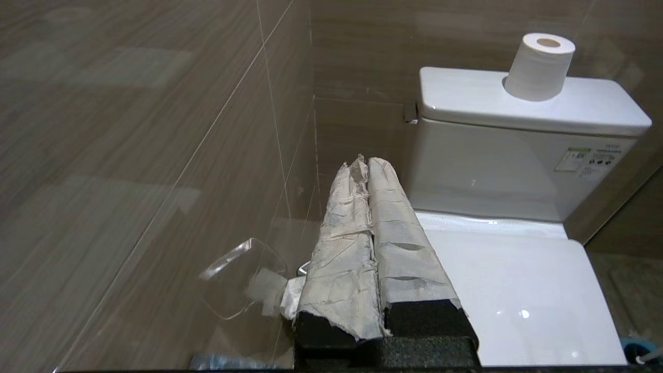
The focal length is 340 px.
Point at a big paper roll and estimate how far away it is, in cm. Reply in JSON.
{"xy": [542, 61], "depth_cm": 60.9}
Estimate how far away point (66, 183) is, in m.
0.194
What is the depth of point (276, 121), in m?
0.616
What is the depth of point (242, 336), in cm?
56.3
